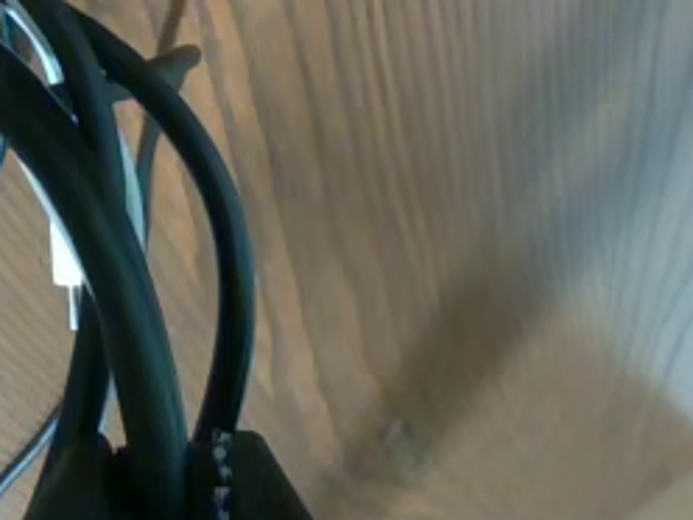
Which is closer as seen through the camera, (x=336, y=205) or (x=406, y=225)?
(x=336, y=205)

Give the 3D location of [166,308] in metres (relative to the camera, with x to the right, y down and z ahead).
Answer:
(-0.062, 0.017, 0.311)

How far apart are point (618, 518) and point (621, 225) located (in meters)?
0.55

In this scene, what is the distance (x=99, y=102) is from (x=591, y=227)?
1.315 ft

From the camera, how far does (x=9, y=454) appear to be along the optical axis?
12.38 inches

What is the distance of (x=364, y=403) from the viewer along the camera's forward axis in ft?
1.50

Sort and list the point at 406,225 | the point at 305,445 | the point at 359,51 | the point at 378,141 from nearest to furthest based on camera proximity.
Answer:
the point at 359,51 → the point at 378,141 → the point at 406,225 → the point at 305,445

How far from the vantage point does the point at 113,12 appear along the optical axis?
0.22 meters

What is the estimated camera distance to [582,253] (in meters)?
0.49

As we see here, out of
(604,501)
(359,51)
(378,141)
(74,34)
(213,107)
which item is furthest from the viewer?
(604,501)

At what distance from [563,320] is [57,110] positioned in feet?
1.53

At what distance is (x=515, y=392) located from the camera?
571 millimetres

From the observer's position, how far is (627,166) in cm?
45.3

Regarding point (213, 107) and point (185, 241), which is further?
point (185, 241)

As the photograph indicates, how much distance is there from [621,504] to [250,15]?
0.80m

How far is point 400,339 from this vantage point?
434 mm

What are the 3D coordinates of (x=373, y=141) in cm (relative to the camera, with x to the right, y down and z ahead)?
(0.8, -4.2, 32.1)

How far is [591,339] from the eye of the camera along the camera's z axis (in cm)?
58.5

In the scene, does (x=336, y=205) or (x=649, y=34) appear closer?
(x=336, y=205)

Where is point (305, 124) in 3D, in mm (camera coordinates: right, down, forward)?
(-14, -44, 293)

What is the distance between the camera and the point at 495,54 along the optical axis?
0.33m

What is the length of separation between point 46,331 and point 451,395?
279 millimetres

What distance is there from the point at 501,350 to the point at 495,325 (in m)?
0.03
